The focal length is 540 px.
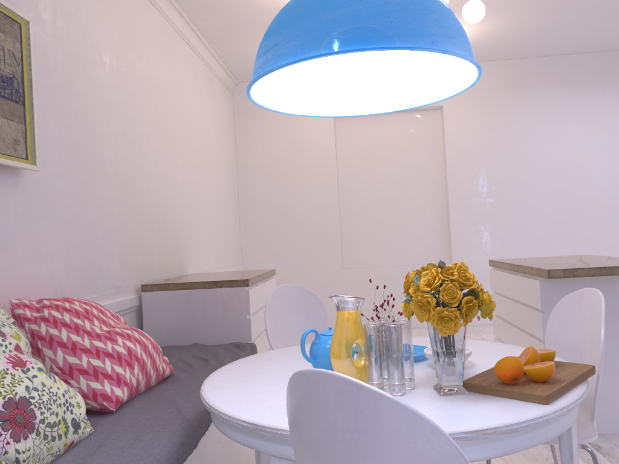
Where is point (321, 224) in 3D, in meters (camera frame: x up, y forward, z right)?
(0.09, 6.12, 0.13)

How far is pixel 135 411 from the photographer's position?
1.88 metres

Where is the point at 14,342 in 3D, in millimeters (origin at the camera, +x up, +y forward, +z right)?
(-321, 1550, -854)

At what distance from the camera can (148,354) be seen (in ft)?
6.94

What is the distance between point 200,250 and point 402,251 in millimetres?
2551

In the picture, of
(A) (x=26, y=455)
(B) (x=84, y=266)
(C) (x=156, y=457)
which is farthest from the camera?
(B) (x=84, y=266)

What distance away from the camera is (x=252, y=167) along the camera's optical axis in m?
6.20

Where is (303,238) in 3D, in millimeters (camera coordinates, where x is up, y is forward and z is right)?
(-80, 6140, -73)

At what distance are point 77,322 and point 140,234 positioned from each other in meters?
1.42

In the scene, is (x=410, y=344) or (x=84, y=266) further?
(x=84, y=266)

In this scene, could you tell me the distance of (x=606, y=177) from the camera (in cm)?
585

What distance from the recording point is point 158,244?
3645 millimetres

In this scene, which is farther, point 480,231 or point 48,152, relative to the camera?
point 480,231

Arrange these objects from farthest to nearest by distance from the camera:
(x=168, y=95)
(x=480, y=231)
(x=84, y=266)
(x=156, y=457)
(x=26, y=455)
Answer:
(x=480, y=231)
(x=168, y=95)
(x=84, y=266)
(x=156, y=457)
(x=26, y=455)

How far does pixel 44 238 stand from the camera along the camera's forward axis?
232 cm

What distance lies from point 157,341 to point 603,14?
4713 millimetres

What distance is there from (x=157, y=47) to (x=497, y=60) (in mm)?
3865

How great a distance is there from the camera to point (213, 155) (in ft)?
17.1

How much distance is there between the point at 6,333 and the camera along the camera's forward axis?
1.56 meters

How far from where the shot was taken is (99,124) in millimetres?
2888

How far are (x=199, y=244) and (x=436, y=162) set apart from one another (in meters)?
3.00

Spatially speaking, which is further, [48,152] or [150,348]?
[48,152]

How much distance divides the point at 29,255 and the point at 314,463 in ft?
5.81
